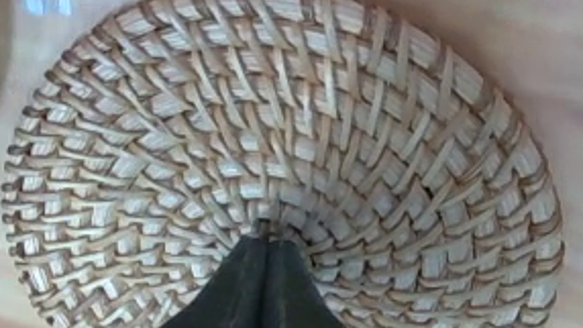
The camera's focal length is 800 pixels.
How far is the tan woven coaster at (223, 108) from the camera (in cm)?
14.5
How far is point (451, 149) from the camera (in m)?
0.133
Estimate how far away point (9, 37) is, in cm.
14.1
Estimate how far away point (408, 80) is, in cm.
12.9
